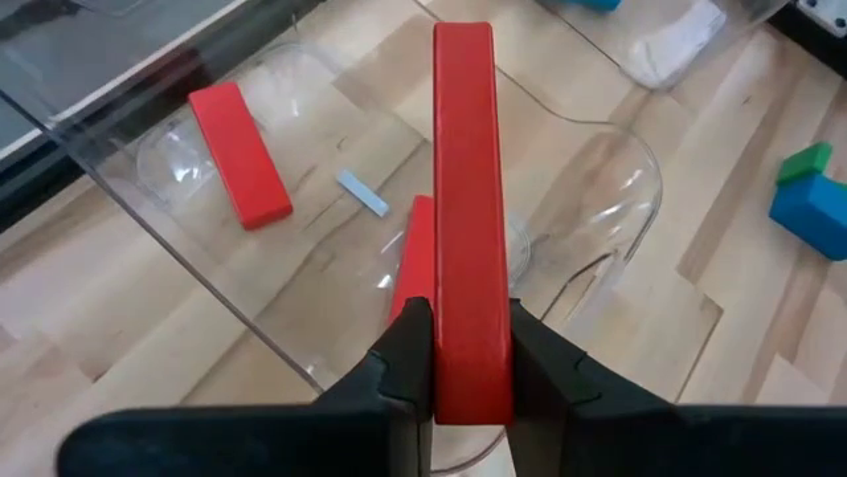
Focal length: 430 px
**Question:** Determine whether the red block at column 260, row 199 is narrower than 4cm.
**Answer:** Yes.

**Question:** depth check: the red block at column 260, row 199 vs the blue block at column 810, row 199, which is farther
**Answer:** The blue block.

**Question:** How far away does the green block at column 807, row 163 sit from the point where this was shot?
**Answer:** 31.5cm.

